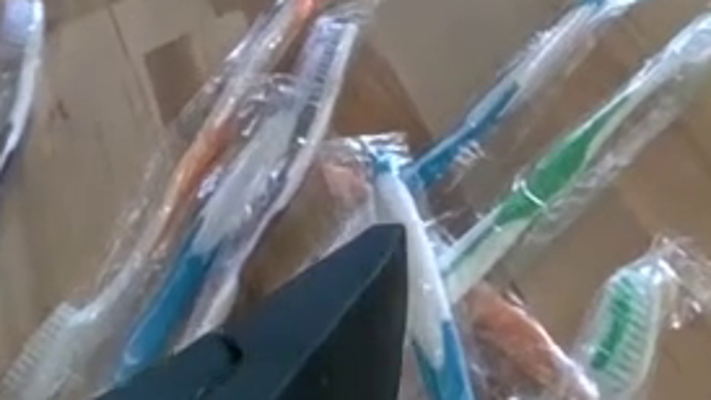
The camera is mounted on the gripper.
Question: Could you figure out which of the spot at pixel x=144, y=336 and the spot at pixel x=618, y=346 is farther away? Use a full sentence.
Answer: Out of the spot at pixel x=144, y=336 and the spot at pixel x=618, y=346, the one further from the camera is the spot at pixel x=144, y=336.

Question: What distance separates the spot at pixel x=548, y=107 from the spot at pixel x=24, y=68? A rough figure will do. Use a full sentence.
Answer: The straight-line distance between the spot at pixel x=548, y=107 and the spot at pixel x=24, y=68 is 22 centimeters.

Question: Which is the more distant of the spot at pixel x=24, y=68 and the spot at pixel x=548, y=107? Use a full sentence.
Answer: Given the spot at pixel x=24, y=68 and the spot at pixel x=548, y=107, the farther one from the lens is the spot at pixel x=24, y=68.

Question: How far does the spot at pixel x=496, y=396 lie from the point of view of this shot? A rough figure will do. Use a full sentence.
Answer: The z-distance from the camera to the spot at pixel x=496, y=396 is 24 centimeters.

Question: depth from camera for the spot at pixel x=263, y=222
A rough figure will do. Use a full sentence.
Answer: The distance from the camera to the spot at pixel x=263, y=222 is 29 centimeters.

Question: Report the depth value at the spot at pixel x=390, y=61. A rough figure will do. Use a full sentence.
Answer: The depth of the spot at pixel x=390, y=61 is 32 centimeters.

